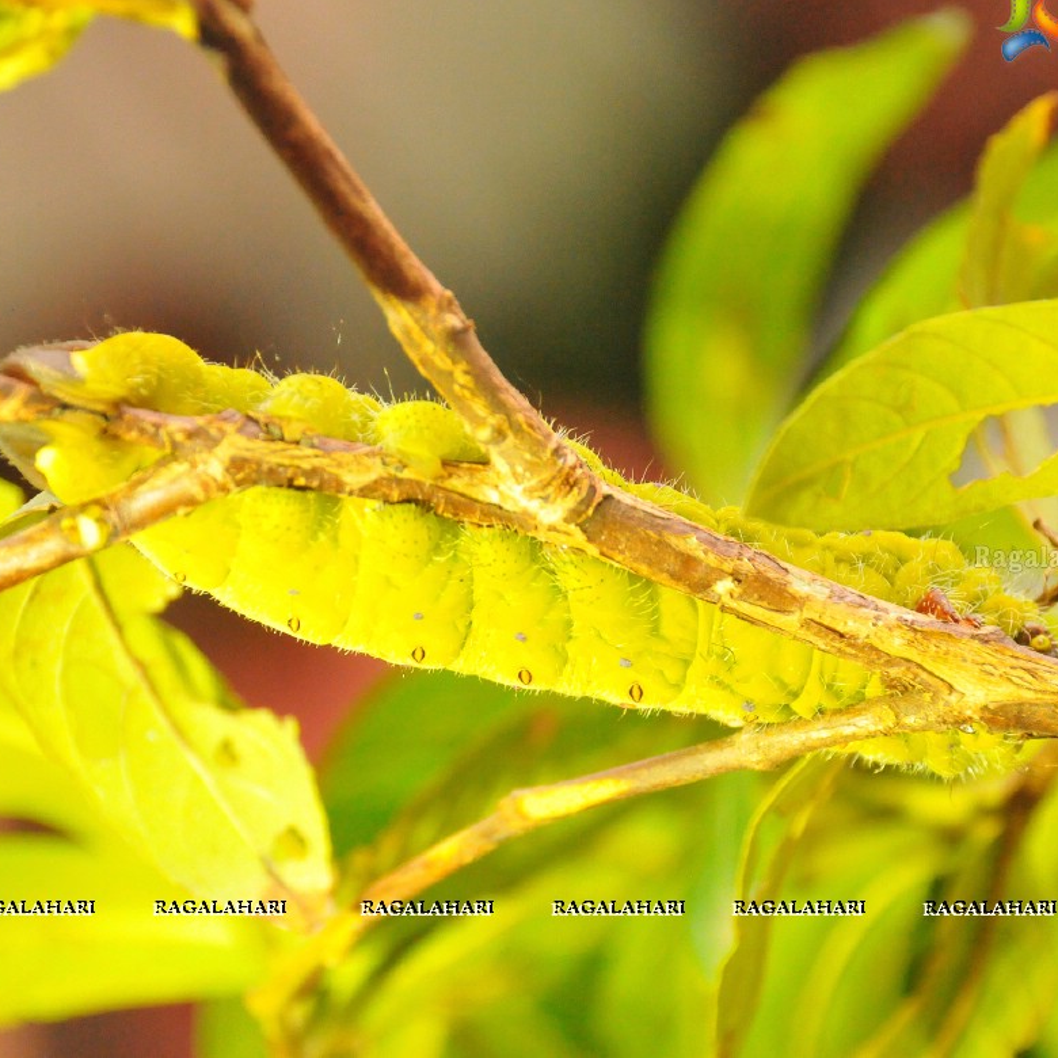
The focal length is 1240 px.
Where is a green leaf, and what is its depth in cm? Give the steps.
Pixel: (773, 246)
Edge pixels: (670, 460), (899, 26)
Size in the image = √((899 - 670)² + (460 - 26)²) = 491 px
Real size ≈ 4.2 cm
Depth = focal length · real size / size in the image = 1240 · 4.2 / 491 = 10.6 cm
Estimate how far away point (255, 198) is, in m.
0.101
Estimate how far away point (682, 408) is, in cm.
10.6
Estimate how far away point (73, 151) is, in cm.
9.8
